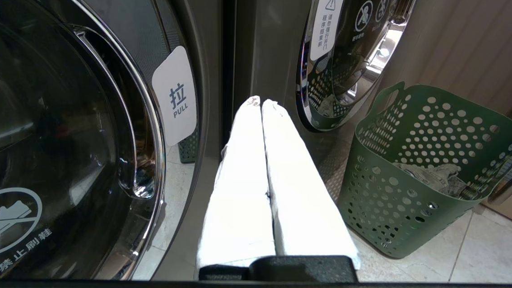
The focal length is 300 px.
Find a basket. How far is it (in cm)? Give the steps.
Pixel: (435, 130)
Endpoints: (367, 241), (466, 99)
Span in the image = √((466 - 367)² + (241 - 99)²) = 173 px
True span ≈ 45.6 cm
Distance = focal length · true span / span in the image = 300 · 45.6 / 173 = 79.1 cm
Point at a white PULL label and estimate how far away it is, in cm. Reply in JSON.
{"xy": [330, 1], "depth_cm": 38.8}
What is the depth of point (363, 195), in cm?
70.5
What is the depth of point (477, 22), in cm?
112.8
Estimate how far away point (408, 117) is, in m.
0.87
